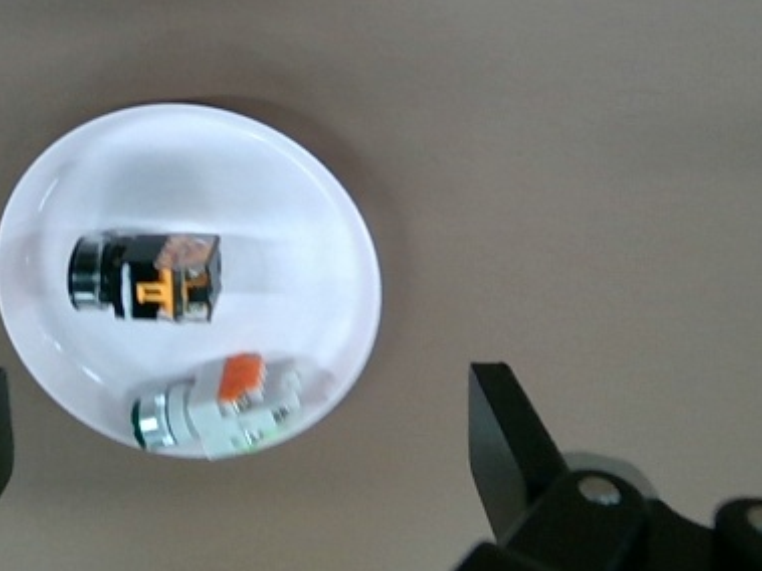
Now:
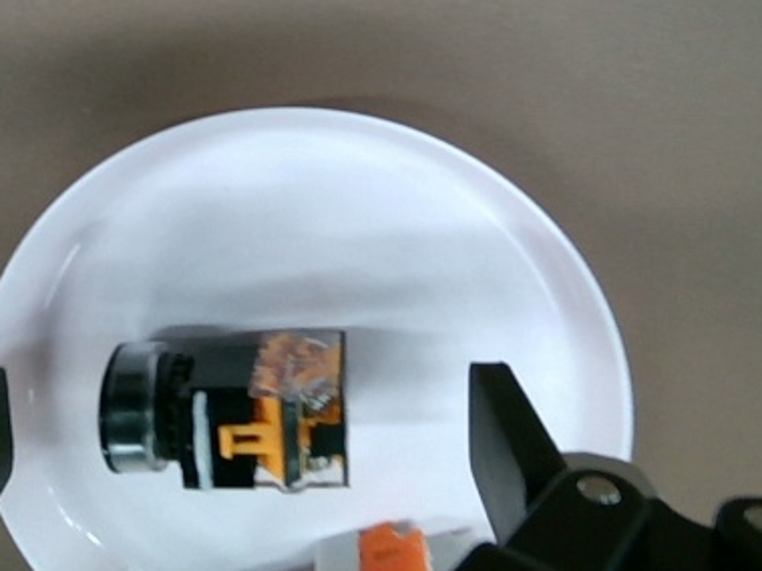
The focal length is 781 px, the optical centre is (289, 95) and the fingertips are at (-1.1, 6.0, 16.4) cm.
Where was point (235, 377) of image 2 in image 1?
[147, 257]
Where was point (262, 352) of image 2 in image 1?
[167, 245]
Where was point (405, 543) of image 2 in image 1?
[250, 363]
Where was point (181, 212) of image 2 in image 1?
[123, 159]
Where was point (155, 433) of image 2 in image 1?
[100, 287]
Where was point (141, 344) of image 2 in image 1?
[95, 237]
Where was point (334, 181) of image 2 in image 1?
[217, 148]
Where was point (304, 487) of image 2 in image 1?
[185, 321]
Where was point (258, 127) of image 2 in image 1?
[173, 112]
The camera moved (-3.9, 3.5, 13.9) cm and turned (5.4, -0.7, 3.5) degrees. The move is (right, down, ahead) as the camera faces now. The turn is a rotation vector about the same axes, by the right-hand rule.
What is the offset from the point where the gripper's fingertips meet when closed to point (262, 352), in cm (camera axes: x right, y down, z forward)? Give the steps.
Match in image 1: (167, 245)
Lens distortion: small
Corrected for the turn = (167, 245) rotated by (-5.4, 0.7, -3.5) degrees = (186, 330)
Disparity in x = 186 - 262 = -76 px
Pixels from centre = 186 - 289 = -103 px
Depth = (focal length * move right - pixels from centre * move ahead) / disparity = (781 * (-3.9) - (-103) * 13.9) / (-76) = (-3045.9 - (-1431.7)) / (-76) = -1614.2 / (-76) = 21.2 cm
Right of the camera = (x - centre x) * depth / focal length = (262 - 289) * 21.2 / 781 = -0.7 cm
Down from the camera = (y - centre y) * depth / focal length = (352 - 95) * 21.2 / 781 = 7.0 cm
From the fingertips = (right, down, depth) - fingertips = (-0.7, 7.0, 21.2) - (-1.1, 6.0, 16.4) = (0.4, 1.0, 4.8) cm
Between the fingers? no
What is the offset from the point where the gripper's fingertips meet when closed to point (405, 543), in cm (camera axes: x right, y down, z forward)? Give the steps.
Match in image 1: (250, 363)
Lens distortion: small
Corrected for the turn = (250, 363) rotated by (-5.4, 0.7, -3.5) degrees = (278, 450)
Disparity in x = 278 - 405 = -127 px
Pixels from centre = 278 - 289 = -11 px
Depth = (focal length * move right - pixels from centre * move ahead) / disparity = (781 * (-3.9) - (-11) * 13.9) / (-127) = (-3045.9 - (-152.9)) / (-127) = -2893 / (-127) = 22.8 cm
Right of the camera = (x - centre x) * depth / focal length = (405 - 289) * 22.8 / 781 = 3.4 cm
Down from the camera = (y - centre y) * depth / focal length = (543 - 95) * 22.8 / 781 = 13.1 cm
From the fingertips = (right, down, depth) - fingertips = (3.4, 13.1, 22.8) - (-1.1, 6.0, 16.4) = (4.5, 7.1, 6.4) cm
Between the fingers? no
